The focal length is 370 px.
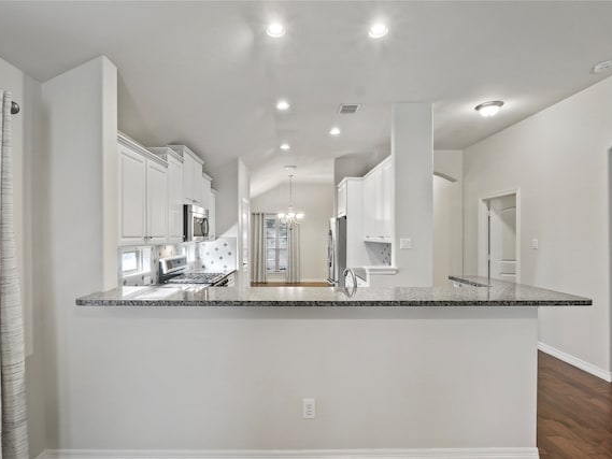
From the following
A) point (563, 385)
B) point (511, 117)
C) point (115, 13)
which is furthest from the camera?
point (511, 117)

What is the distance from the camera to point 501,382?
212 centimetres

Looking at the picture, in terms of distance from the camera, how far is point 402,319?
2.11 m

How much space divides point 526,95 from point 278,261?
7.63 meters

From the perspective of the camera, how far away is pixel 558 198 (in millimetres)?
3892

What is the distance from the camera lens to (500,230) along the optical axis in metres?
5.27

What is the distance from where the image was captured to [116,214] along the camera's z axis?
2.27 meters

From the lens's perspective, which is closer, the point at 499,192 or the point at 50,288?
the point at 50,288

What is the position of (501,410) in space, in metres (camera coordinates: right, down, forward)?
(1.10, 1.02, 2.11)

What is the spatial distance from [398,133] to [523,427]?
2.51 m

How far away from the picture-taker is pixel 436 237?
20.8ft

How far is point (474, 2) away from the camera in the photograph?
2105 mm

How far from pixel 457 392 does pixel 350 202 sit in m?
3.60

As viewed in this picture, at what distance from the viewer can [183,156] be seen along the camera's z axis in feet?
13.1

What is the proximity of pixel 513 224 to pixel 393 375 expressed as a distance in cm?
401

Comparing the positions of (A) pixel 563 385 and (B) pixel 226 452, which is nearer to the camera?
(B) pixel 226 452

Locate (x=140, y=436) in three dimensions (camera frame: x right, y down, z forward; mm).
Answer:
(-940, 1177, 2078)

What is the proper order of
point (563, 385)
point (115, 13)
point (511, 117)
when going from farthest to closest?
point (511, 117)
point (563, 385)
point (115, 13)

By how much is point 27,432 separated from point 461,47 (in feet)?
11.3

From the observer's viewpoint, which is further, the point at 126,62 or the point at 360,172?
the point at 360,172

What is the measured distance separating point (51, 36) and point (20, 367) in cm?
164

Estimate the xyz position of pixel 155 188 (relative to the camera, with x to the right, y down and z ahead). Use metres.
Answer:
(-1.30, -0.35, 3.17)

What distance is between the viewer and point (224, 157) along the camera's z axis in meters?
5.09
